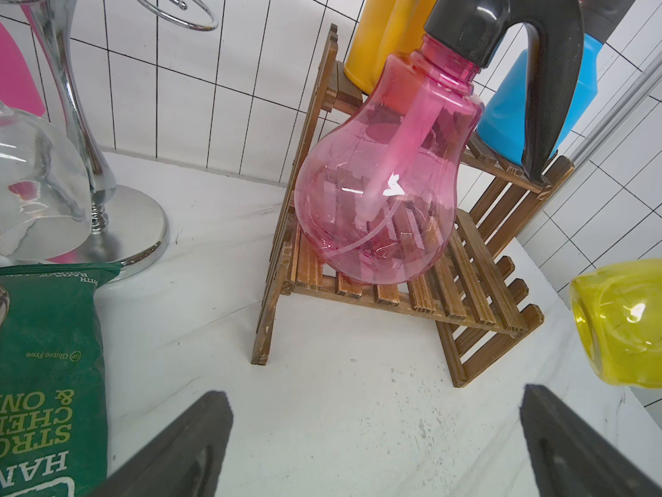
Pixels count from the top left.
The left/right displacement of the green crisp bag at (14, 415) relative to the tool tip is 0.247 m left.
The approach depth from the fingertips to the green crisp bag at (14, 415) is about 0.072 m.
